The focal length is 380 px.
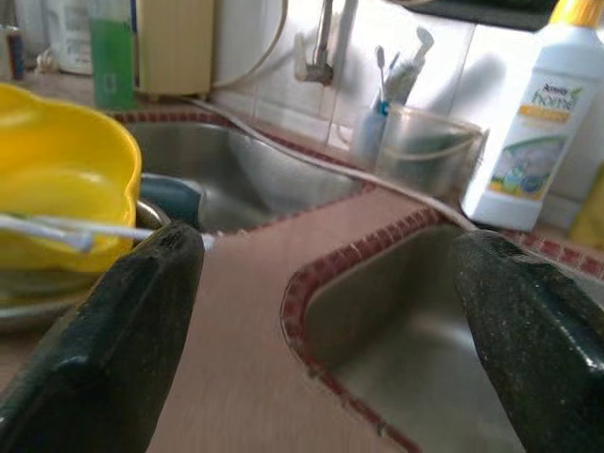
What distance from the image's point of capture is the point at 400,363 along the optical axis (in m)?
0.435

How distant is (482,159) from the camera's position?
0.422 m

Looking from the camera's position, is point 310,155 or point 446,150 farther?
point 310,155

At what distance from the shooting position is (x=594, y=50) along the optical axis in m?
0.345

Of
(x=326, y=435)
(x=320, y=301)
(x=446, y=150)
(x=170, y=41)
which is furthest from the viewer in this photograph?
(x=170, y=41)

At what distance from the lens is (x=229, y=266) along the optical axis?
27.3 cm

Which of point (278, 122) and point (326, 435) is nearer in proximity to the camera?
point (326, 435)

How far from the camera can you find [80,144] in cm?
24.7

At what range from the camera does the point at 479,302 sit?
8.4 centimetres

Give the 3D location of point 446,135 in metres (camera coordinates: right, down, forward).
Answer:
(0.164, -0.098, 0.427)

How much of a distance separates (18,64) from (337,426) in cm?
82.2

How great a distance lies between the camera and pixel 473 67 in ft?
1.604

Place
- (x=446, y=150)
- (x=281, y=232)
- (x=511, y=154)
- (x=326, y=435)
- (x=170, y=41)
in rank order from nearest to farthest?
(x=326, y=435) → (x=281, y=232) → (x=511, y=154) → (x=446, y=150) → (x=170, y=41)

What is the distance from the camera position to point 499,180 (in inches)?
15.89

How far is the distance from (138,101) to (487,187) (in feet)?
1.995

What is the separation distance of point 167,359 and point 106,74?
2.152ft

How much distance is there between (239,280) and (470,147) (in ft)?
1.046

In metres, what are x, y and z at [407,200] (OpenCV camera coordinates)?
(0.127, -0.026, 0.456)

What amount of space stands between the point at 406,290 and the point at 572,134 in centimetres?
23.4

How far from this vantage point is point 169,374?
0.077m

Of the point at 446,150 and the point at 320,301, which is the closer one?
the point at 320,301

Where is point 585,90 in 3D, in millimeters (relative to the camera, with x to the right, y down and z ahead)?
(269, -125, 357)

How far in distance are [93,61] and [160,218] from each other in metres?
0.516
